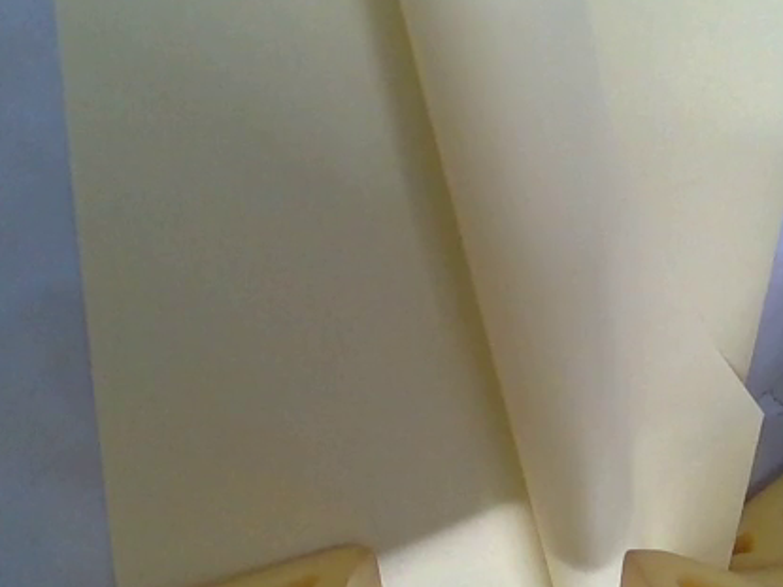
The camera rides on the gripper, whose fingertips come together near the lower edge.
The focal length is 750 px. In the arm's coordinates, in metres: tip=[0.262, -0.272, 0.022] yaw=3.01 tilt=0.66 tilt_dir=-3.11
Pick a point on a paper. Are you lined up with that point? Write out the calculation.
Paper: at (299, 401)
Where the gripper would land if lowered straight down: (454, 547)
Offset right in the picture ≈ -0.020 m
Offset up in the picture ≈ 0.029 m
Picture right, in the arm's axes = (cos(yaw), sin(yaw)) = (cos(3.01), sin(3.01)) = (-0.991, 0.131)
Picture up, in the arm's axes = (-sin(yaw), cos(yaw)) = (-0.131, -0.991)
Move = offset right * picture right + offset up * picture up = -0.020 * (-0.991, 0.131) + 0.029 * (-0.131, -0.991) = (0.016, -0.031) m
Goal = tip + move = (0.262, -0.272) + (0.016, -0.031) = (0.278, -0.303) m
Length of the move = sqrt(0.016^2 + (-0.031)^2) = 0.035 m
Lined up (within 0.02 m)? 0.035 >= 0.02, so no
